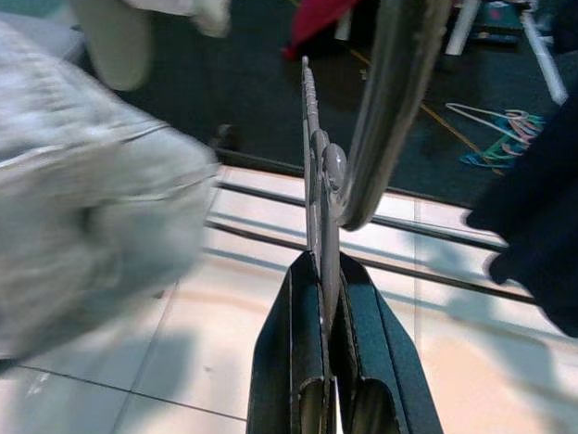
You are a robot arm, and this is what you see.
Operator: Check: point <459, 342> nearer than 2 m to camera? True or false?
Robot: true
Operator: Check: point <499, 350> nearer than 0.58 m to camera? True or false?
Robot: false
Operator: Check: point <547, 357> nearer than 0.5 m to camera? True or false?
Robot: false
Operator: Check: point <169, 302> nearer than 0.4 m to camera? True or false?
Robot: false
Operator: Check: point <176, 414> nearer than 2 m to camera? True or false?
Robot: true
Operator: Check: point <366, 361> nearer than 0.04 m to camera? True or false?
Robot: false
